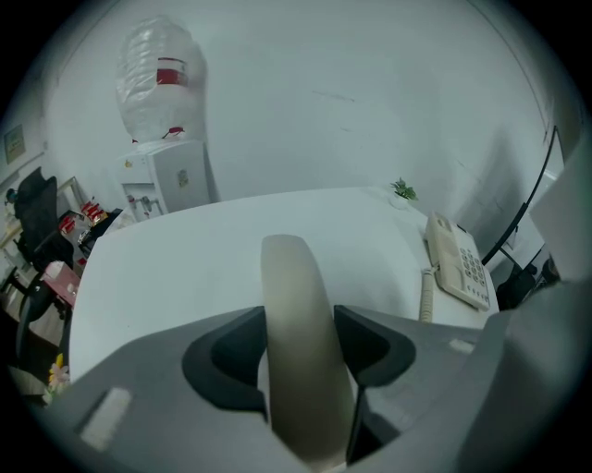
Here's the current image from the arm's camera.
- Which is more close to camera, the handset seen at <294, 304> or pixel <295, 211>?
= handset seen at <294, 304>
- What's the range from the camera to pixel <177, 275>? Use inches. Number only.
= 4.8
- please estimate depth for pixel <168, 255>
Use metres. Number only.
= 0.137
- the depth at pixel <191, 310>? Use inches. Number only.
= 4.0
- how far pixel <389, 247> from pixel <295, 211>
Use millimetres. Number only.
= 188
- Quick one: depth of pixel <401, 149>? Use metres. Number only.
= 0.450
